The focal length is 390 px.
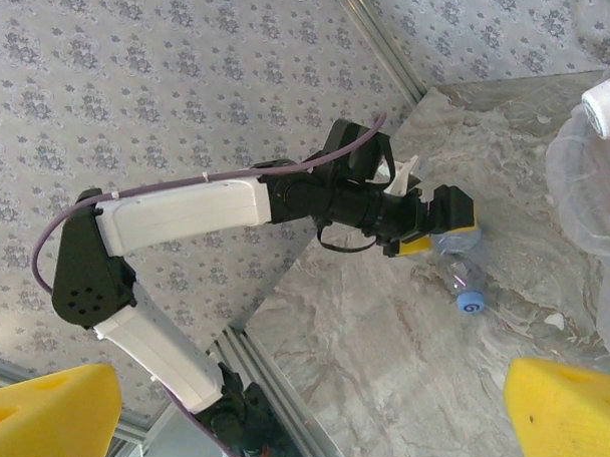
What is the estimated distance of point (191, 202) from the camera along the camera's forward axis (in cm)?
41.6

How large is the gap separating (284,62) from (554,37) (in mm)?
485

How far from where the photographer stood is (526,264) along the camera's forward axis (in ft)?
1.653

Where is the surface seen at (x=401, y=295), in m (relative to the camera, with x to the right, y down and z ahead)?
(0.152, 0.105, 0.612)

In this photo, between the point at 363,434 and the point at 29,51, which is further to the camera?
the point at 29,51

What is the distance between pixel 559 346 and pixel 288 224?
0.600m

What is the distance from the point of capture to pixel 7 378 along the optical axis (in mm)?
701

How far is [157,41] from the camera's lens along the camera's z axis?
2.302 feet

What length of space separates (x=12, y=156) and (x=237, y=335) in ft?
1.749

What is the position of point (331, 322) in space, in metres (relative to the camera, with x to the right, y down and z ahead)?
(0.046, 0.163, 0.682)

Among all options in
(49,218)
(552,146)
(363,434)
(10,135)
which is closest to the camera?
(552,146)

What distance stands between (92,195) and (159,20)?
17.06 inches

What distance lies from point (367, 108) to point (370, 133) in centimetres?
52.2

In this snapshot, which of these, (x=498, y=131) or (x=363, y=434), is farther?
(x=498, y=131)

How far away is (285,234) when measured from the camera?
915 mm

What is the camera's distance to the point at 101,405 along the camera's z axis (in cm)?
8.7

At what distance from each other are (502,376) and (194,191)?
0.401 metres

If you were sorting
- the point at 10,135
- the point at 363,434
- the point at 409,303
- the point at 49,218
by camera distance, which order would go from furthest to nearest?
the point at 49,218 → the point at 10,135 → the point at 409,303 → the point at 363,434

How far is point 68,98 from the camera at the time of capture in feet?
2.175

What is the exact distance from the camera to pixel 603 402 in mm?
67

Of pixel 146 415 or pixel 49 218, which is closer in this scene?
pixel 49 218

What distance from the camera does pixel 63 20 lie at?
25.03 inches

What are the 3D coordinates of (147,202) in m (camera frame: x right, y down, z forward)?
(-0.162, -0.026, 0.404)
